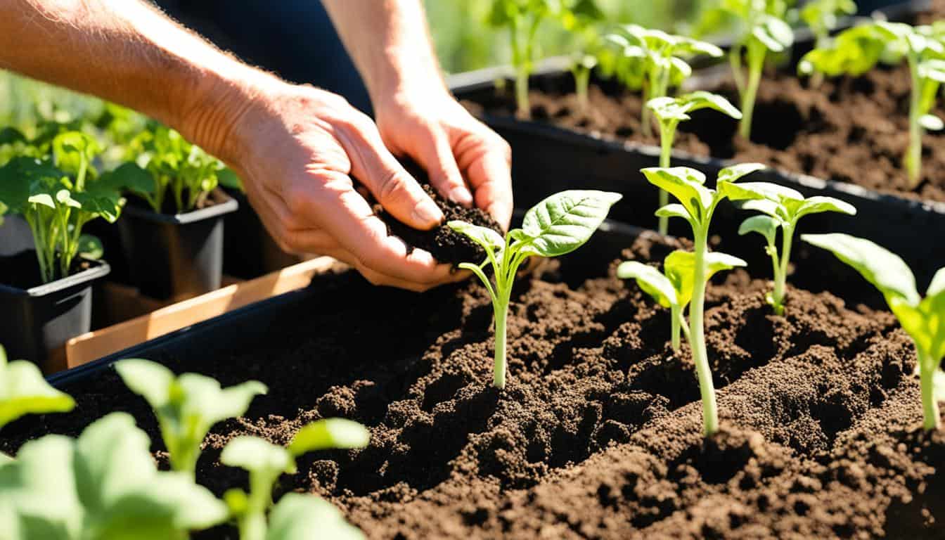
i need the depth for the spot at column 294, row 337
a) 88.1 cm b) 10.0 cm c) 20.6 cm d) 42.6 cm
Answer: a) 88.1 cm
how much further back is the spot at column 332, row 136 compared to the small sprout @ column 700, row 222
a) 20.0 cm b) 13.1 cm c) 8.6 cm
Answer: b) 13.1 cm
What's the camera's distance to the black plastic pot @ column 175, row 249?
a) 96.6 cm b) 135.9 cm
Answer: a) 96.6 cm
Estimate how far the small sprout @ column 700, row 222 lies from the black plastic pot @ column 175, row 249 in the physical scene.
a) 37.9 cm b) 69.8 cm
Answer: a) 37.9 cm
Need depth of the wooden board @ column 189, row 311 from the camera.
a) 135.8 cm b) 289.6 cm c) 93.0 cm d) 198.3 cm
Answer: c) 93.0 cm
